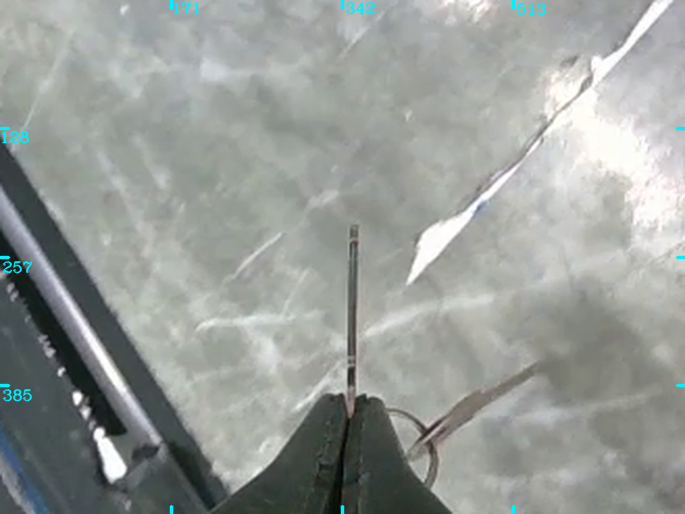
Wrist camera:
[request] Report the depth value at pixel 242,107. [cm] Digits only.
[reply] 22.8
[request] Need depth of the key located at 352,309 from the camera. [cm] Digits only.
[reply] 21.3
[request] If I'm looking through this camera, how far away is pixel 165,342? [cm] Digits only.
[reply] 26.6
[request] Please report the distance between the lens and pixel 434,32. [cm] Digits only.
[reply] 18.7
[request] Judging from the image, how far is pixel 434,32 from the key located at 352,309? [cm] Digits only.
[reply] 7.1
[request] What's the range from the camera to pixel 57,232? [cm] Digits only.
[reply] 30.0
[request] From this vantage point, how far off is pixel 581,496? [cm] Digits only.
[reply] 17.9
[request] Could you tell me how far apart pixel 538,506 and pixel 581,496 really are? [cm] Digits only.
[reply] 1.2
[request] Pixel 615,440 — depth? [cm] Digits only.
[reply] 17.2
